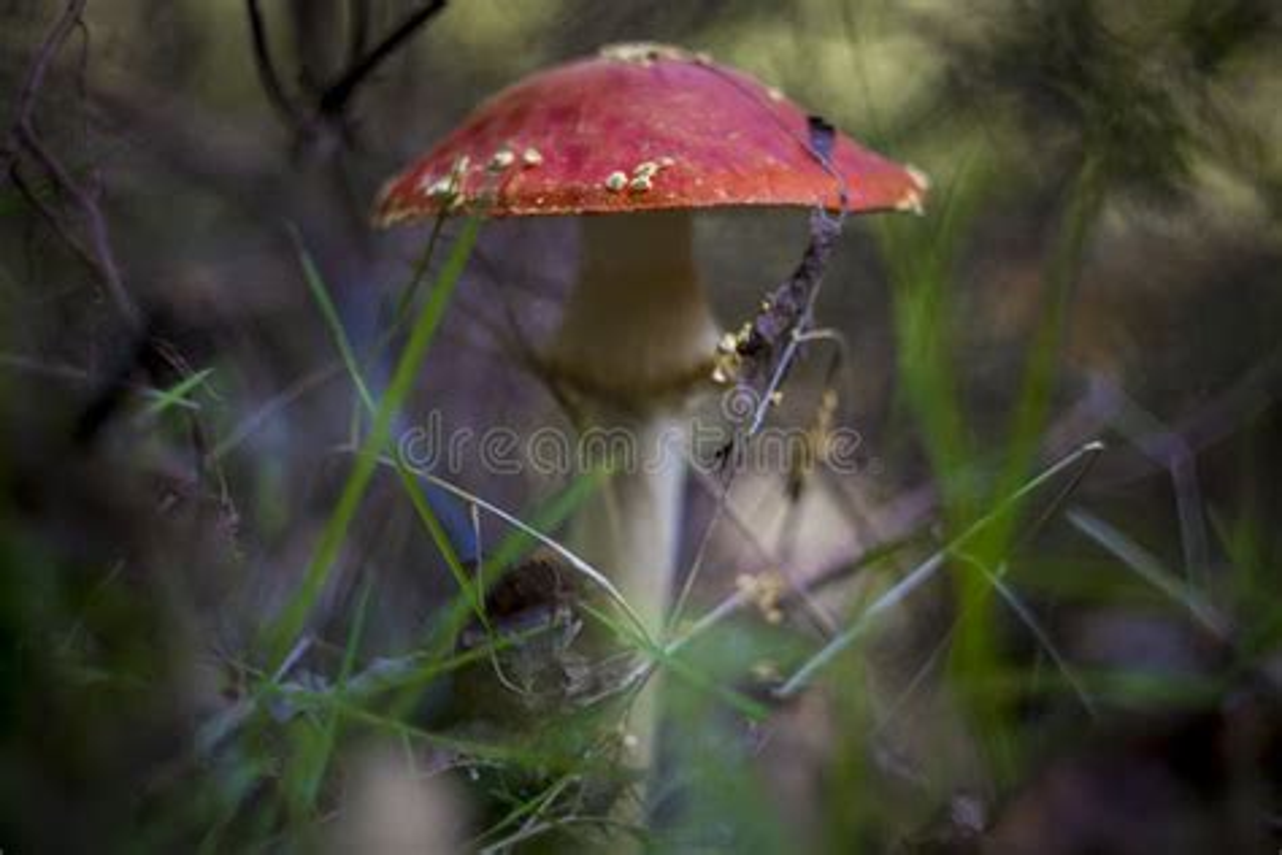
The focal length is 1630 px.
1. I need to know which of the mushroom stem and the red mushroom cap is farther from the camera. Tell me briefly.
Probably the mushroom stem.
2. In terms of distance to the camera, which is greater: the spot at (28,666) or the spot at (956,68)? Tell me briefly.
The spot at (956,68) is the more distant one.
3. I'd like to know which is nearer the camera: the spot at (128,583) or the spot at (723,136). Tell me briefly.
The spot at (128,583) is closer to the camera.
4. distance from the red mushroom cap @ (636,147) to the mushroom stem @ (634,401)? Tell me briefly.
The distance is about 7.0 centimeters.
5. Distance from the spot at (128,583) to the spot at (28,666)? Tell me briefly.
I get 2.8 centimeters.
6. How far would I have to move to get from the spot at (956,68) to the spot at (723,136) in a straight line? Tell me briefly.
Just about 14.2 centimeters.
